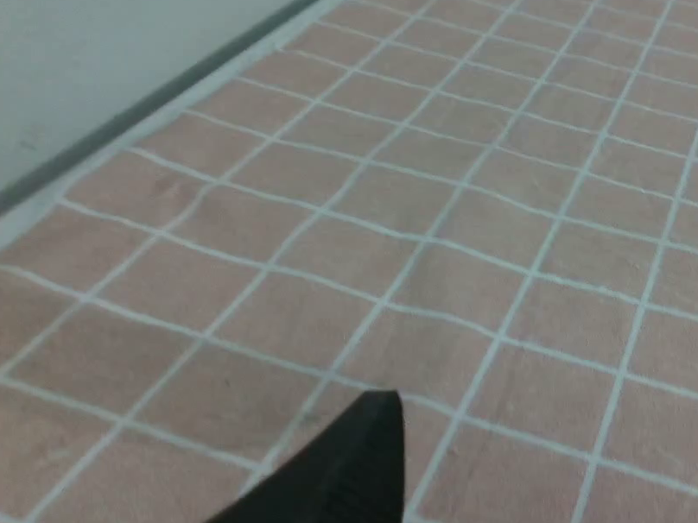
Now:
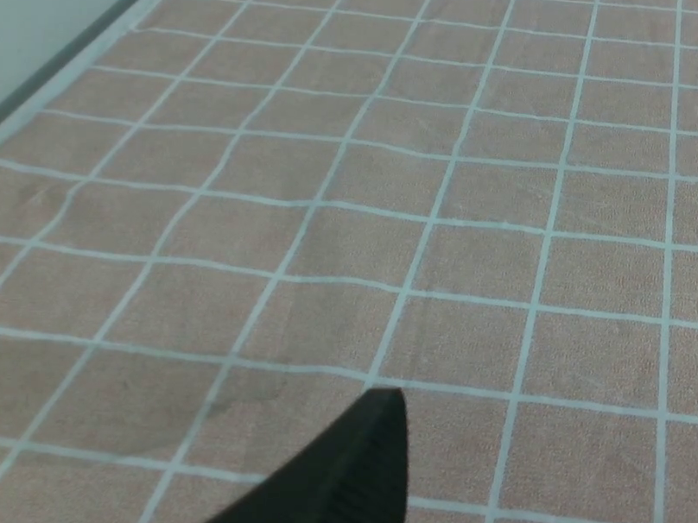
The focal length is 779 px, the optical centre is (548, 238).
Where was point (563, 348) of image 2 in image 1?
[647, 420]
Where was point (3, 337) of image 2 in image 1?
[125, 315]
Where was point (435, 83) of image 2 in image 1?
[549, 142]
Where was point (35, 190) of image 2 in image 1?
[170, 184]
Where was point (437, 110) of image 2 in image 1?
[548, 168]
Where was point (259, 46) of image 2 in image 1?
[390, 83]
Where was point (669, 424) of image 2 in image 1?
out of view
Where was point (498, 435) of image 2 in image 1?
[574, 495]
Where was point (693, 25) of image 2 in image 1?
out of view
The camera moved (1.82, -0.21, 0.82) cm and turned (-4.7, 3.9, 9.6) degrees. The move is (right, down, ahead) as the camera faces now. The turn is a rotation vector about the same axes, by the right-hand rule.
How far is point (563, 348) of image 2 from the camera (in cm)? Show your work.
Same point in image 1: (647, 420)
Lens distortion: small
Corrected for the turn = (647, 420) rotated by (4.7, -3.9, -9.6) degrees = (616, 339)
Shift in x = 616 - 563 = 53 px
Pixels from centre = 616 - 548 = 68 px
Depth = (focal length * move right - pixels from centre * move ahead) / shift = (779 * 1.82 - 68 * 0.82) / 53 = (1417.78 - 55.76) / 53 = 1362.02 / 53 = 25.7 cm
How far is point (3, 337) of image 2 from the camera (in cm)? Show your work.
Same point in image 1: (125, 315)
Lens distortion: small
Corrected for the turn = (125, 315) rotated by (4.7, -3.9, -9.6) degrees = (72, 329)
Shift in x = 72 - 3 = 69 px
Pixels from centre = 72 - 548 = -476 px
Depth = (focal length * move right - pixels from centre * move ahead) / shift = (779 * 1.82 - (-476) * 0.82) / 69 = (1417.78 - (-390.32)) / 69 = 1808.1 / 69 = 26.2 cm
